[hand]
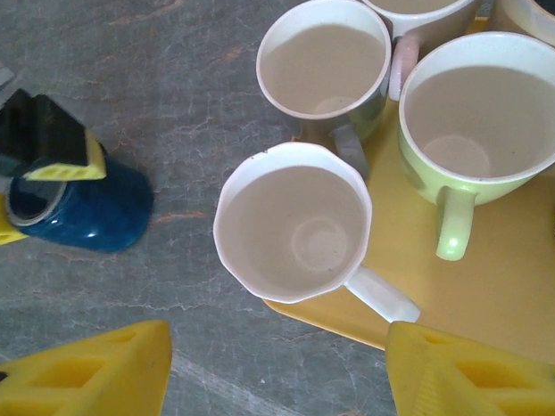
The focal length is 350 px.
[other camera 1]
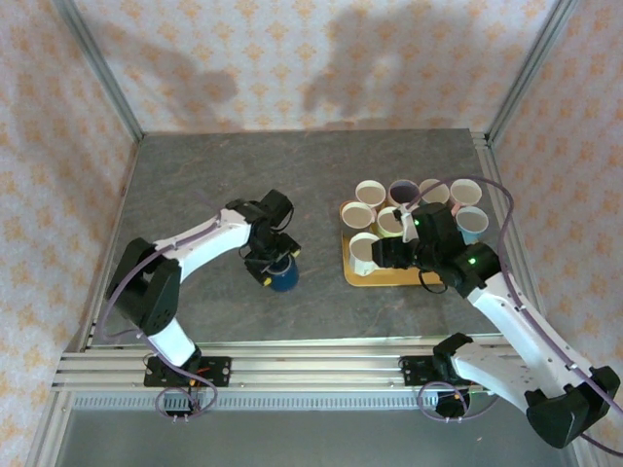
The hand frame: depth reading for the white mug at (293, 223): 27.1 cm
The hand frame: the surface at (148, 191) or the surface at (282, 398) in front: The surface at (282, 398)
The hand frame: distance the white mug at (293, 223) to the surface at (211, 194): 9.7 cm
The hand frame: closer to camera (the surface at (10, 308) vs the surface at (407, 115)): The surface at (407, 115)
